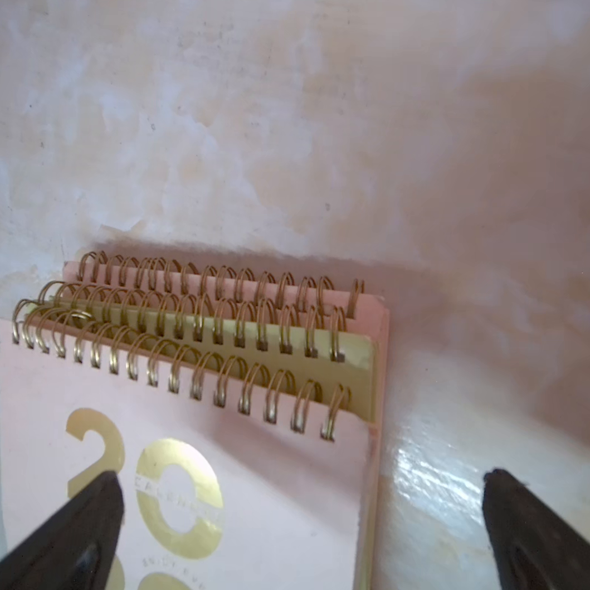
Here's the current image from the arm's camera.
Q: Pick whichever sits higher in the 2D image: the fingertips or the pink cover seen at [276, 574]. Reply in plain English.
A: The fingertips are higher in the 2D image.
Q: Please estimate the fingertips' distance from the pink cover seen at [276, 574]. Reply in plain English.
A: The Euclidean distance from the gripper fingertips to the pink cover seen at [276, 574] is 0.030 meters.
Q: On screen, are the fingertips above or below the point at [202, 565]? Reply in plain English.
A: The fingertips appear above the point at [202, 565] in the picture.
